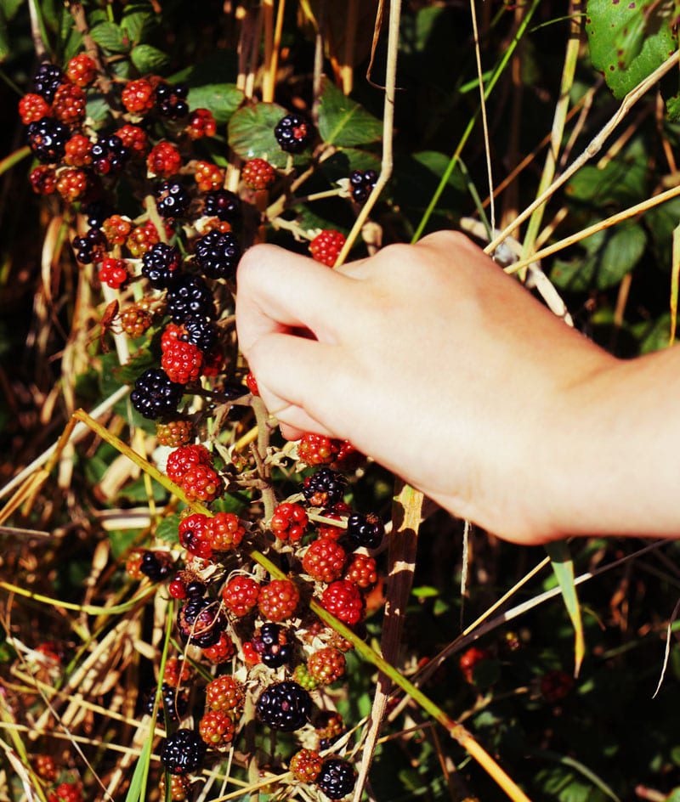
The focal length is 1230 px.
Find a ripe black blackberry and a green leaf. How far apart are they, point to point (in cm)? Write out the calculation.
Ripe black blackberry: pixel (284, 706), depth ≈ 39.0 cm
Green leaf: pixel (568, 593), depth ≈ 37.7 cm
Gap in the image plane ≈ 9.6 cm
Depth gap = 39.0 - 37.7 = 1.3 cm
Distance = √(gap in the image plane² + depth gap²) = √(9.6² + 1.3²) = 9.7 cm
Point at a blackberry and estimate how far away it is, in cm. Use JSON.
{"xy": [201, 621], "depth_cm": 40.3}
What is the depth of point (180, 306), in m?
0.44
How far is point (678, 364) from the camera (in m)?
0.33
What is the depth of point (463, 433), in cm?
34.6
